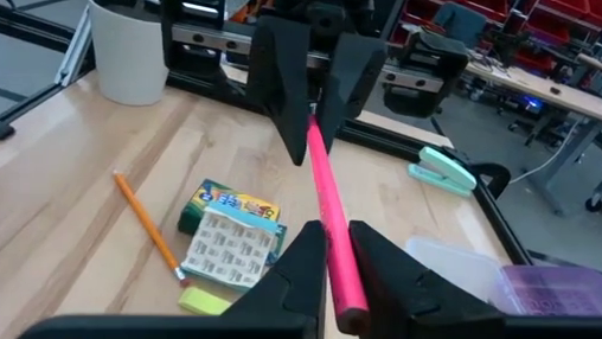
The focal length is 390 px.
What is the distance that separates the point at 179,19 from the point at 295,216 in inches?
12.70

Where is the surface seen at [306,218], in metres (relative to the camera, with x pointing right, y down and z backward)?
(0.007, 0.064, -0.502)

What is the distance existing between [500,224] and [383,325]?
638 mm

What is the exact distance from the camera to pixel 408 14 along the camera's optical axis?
147.76 inches

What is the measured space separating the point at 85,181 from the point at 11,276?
0.448ft

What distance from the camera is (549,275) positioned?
20.03 inches

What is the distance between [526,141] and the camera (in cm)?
365.4

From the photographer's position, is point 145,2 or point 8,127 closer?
point 8,127

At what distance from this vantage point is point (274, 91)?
0.225m

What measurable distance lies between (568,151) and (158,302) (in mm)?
3245

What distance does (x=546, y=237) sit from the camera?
2.385 m

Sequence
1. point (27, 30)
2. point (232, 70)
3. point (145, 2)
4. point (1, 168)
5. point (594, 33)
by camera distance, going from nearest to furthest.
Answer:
point (1, 168) → point (145, 2) → point (27, 30) → point (232, 70) → point (594, 33)

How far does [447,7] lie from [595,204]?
1.913 m

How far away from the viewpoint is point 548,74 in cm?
355.5

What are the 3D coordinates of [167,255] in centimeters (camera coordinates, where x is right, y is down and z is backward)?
(-13.3, 8.5, -38.0)

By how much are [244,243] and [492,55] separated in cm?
280.0

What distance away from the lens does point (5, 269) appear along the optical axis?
1.045 ft

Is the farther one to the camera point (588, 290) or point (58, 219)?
point (588, 290)

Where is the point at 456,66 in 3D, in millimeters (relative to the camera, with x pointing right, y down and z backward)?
(95, -62, -235)

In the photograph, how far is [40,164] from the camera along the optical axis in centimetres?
42.9

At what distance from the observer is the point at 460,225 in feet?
2.005

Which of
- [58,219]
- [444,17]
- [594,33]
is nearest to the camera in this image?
[58,219]

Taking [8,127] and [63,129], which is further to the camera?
[63,129]
